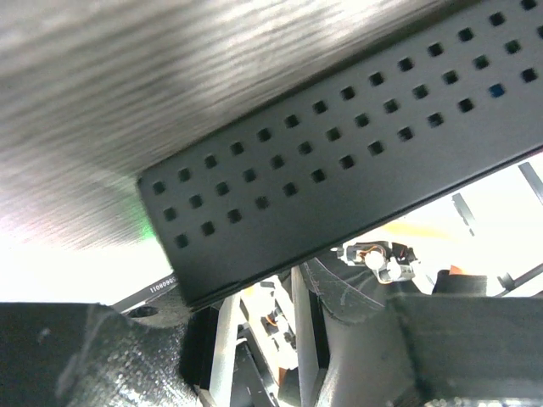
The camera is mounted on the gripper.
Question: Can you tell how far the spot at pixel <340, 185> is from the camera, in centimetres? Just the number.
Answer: 5.6

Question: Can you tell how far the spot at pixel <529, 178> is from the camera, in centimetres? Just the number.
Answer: 332.2

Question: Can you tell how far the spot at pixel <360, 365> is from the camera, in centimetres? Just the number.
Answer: 4.9

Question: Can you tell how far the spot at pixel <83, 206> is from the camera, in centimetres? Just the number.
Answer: 6.0

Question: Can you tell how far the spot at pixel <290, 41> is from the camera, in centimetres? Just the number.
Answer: 4.3

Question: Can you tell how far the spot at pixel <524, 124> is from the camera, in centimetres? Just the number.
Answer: 5.3

